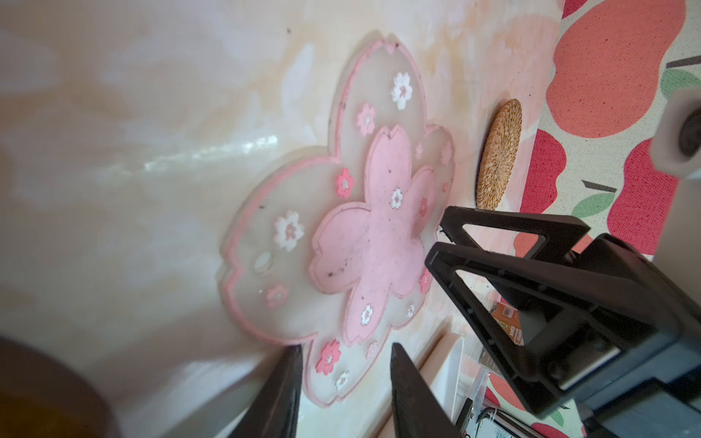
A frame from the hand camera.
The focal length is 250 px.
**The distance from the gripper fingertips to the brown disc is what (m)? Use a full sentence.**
The brown disc sits 0.232 m from the gripper's fingertips.

